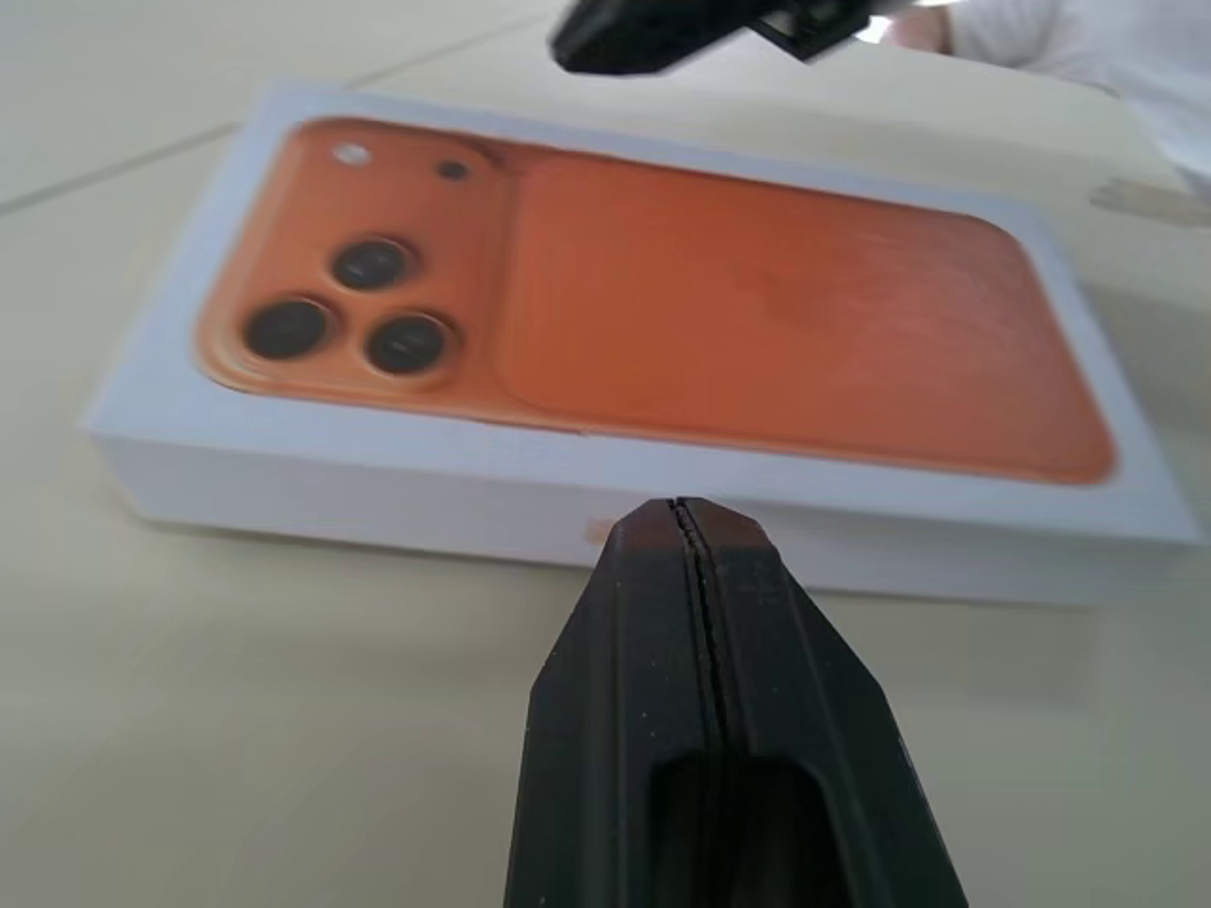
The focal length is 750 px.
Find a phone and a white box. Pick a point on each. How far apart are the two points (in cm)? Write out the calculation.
Phone: pixel (413, 269), depth ≈ 13.7 cm
White box: pixel (212, 454), depth ≈ 11.3 cm
Offset in the image plane ≈ 4.2 cm
Depth offset = 13.7 - 11.3 = 2.4 cm
Distance = √(offset in the image plane² + depth offset²) = √(4.2² + 2.4²) = 4.8 cm
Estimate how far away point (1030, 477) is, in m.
0.133
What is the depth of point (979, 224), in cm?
18.4
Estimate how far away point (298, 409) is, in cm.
11.6
